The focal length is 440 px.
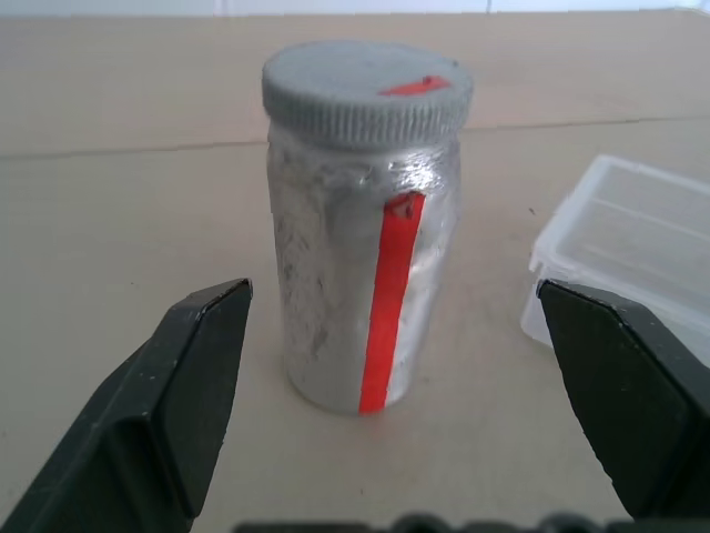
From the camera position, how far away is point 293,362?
0.153 meters

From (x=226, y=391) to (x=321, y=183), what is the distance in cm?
5.2

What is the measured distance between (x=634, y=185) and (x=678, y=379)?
18.6 cm

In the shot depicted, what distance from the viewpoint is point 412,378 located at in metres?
0.163

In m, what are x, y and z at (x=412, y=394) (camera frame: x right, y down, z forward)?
(0.020, 0.047, 0.161)

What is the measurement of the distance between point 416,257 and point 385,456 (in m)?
0.070

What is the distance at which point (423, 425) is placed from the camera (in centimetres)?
15.2

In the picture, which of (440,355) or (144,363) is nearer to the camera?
(144,363)

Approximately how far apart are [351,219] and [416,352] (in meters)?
0.066

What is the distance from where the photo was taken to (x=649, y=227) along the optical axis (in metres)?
0.217

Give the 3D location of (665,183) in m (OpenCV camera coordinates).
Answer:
(0.153, -0.041, 0.215)

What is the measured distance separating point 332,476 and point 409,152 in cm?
10.1

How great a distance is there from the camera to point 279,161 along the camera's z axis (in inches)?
4.38

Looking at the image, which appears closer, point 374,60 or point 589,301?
point 589,301

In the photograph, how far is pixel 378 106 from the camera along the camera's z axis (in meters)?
0.095

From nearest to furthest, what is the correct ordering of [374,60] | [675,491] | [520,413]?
[675,491] → [374,60] → [520,413]

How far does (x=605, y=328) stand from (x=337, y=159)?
0.215ft

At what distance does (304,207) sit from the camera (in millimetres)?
111

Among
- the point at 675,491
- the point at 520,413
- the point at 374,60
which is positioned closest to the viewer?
the point at 675,491

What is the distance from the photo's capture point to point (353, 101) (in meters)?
0.096

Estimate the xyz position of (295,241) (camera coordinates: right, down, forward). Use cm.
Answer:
(-1.7, -0.7, 11.9)

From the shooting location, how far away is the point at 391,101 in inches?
3.78

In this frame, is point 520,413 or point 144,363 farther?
point 520,413
